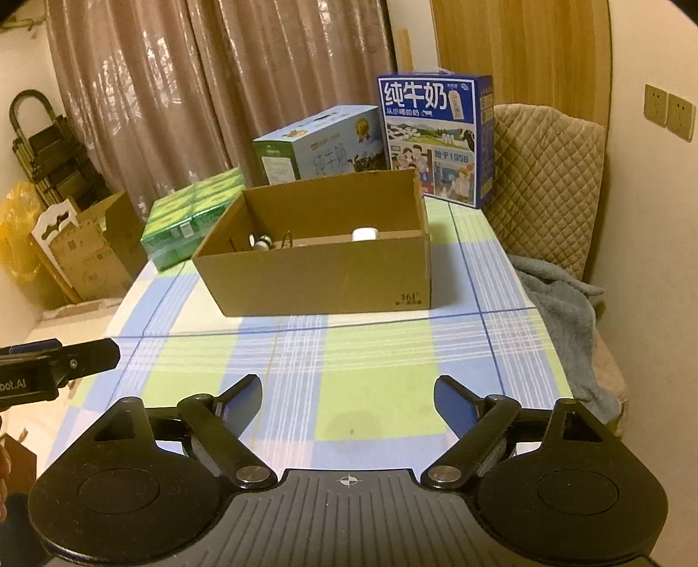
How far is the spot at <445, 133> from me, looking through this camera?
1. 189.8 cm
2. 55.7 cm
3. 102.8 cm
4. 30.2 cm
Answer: 2
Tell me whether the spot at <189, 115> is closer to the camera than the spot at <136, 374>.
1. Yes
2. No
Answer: 2
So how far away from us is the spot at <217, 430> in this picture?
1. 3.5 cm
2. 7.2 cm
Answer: 2
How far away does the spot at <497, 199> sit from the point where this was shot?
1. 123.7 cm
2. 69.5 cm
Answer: 2
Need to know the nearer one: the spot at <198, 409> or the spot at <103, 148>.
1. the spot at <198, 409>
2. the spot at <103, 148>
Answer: 1
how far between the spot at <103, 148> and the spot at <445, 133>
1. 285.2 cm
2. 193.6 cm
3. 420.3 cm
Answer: 2
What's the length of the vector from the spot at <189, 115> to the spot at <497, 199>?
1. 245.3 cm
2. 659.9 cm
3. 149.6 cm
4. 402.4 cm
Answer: 3
